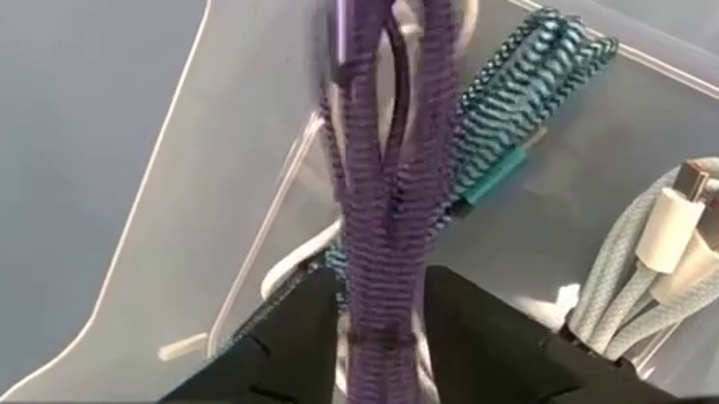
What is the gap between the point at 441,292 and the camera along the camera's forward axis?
94 mm

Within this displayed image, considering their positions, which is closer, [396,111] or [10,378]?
[396,111]

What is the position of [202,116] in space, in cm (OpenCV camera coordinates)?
(-5.9, -3.2, 19.7)

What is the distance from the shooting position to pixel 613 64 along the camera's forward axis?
13.2 cm

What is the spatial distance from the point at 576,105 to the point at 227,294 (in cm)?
13.4

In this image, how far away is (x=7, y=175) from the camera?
0.263 metres

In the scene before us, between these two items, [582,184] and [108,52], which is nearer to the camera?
[582,184]

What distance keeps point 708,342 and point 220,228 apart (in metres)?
0.152

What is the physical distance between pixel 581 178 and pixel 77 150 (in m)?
0.209

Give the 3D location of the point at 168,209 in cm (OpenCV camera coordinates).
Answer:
(-7.6, 0.3, 21.0)

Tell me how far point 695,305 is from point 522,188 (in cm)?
4.8

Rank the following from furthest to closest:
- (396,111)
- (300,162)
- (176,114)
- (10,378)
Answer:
(10,378) > (176,114) > (300,162) > (396,111)

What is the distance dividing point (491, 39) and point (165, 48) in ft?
0.418

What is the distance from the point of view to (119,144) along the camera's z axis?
221mm

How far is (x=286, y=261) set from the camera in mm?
173

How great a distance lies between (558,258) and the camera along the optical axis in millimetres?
142

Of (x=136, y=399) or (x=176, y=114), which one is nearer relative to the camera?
(x=176, y=114)

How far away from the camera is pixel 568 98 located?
0.138 m

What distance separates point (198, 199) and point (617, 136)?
5.64 inches

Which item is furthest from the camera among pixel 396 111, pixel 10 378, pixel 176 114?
pixel 10 378

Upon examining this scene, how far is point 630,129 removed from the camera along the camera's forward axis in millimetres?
132

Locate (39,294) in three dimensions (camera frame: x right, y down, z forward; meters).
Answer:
(-0.160, 0.046, 0.258)

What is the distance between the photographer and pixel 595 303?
0.127 meters
